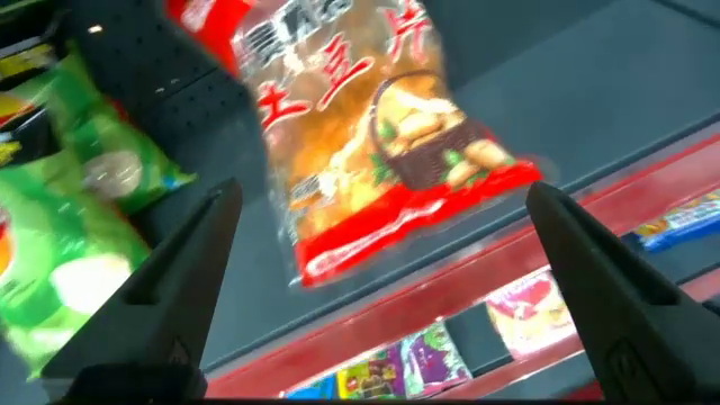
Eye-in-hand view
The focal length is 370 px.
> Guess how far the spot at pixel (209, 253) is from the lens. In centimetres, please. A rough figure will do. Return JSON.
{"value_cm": 10}
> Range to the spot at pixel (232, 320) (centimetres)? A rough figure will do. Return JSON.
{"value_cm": 28}
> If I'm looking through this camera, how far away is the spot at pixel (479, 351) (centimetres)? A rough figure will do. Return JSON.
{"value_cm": 58}
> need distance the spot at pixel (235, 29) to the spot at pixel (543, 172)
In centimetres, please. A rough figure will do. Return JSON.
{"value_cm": 23}
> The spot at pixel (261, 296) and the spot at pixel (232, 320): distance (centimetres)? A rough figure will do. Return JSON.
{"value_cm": 3}
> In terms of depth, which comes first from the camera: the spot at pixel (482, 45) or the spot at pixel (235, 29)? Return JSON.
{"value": "spot at pixel (235, 29)"}
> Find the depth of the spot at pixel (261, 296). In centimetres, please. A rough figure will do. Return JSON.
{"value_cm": 28}
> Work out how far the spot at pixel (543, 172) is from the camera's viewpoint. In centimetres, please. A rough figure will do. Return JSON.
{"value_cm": 24}
